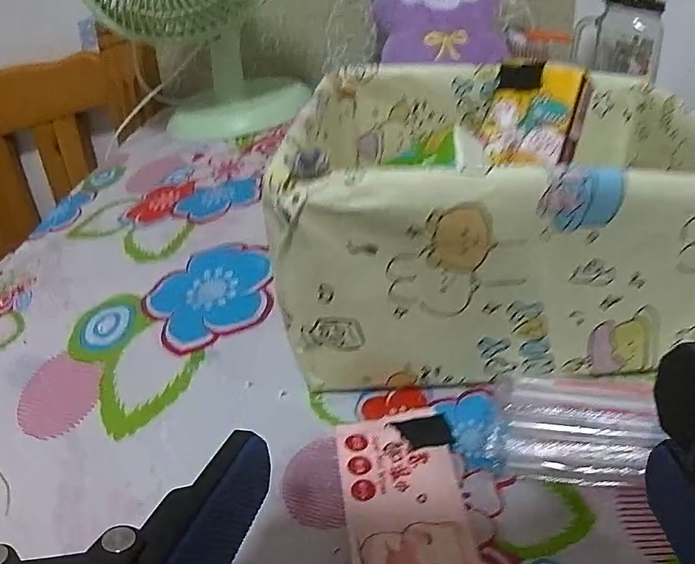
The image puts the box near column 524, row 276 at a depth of 15.7 cm.
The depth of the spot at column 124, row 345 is 25.0 cm.
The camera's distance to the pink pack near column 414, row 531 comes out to 14.5 cm.
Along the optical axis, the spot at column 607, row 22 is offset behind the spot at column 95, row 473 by 24.7 cm.
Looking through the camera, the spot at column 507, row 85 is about 23.7 cm away.
